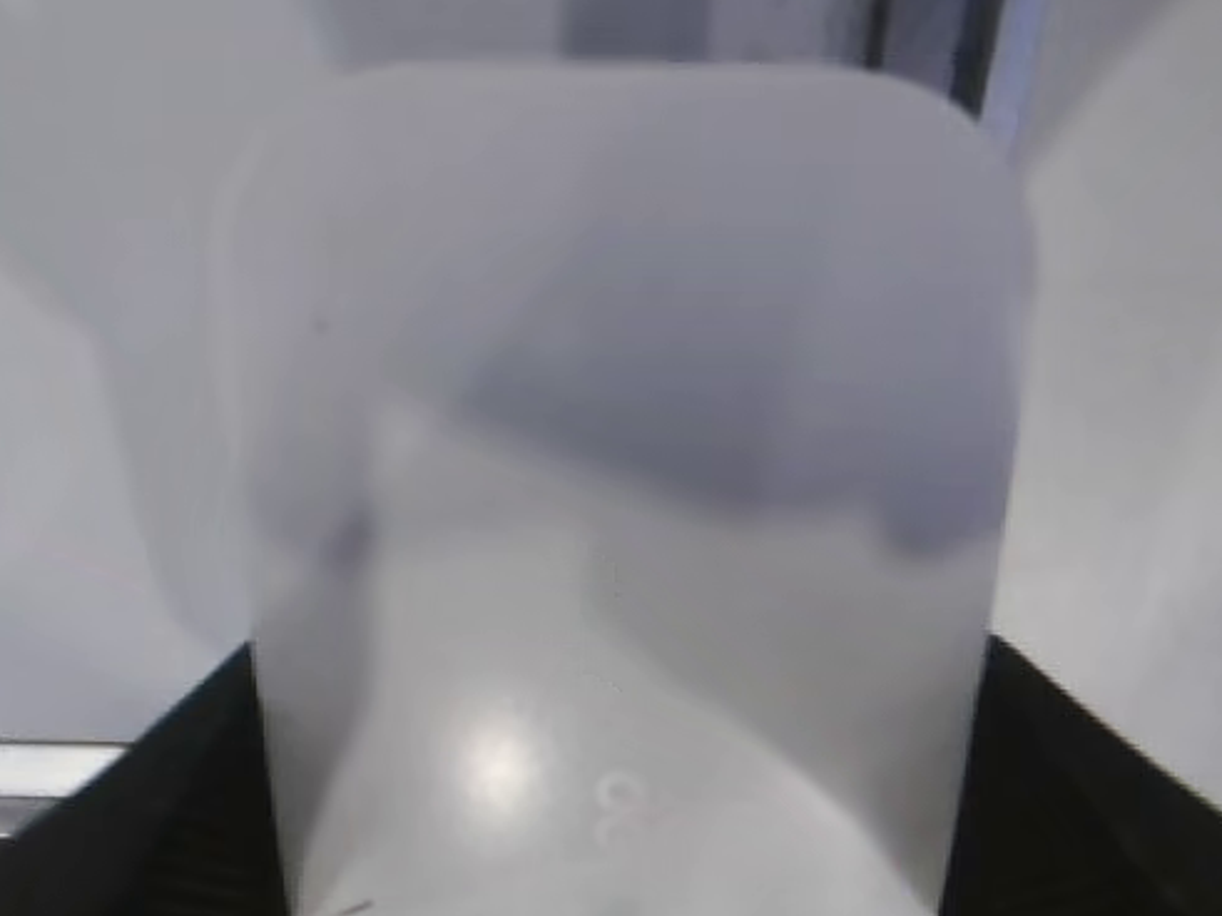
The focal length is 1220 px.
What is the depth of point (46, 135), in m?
0.144
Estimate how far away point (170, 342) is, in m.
0.157
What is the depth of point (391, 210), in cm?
9.2
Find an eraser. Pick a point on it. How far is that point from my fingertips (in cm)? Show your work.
Where the fingertips would meet: at (616, 708), depth ~ 12.1 cm
Eraser: at (623, 573), depth ~ 10.1 cm
Forward = object depth - fingertip depth = 10.1 - 12.1 = -2.0 cm
Right of the fingertips ~ 0.1 cm
Down from the fingertips ~ -1.5 cm
Distance = sqrt(forward**2 + right**2 + down**2) = sqrt((-2.0)**2 + 0.1**2 + (-1.5)**2) = 2.5 cm
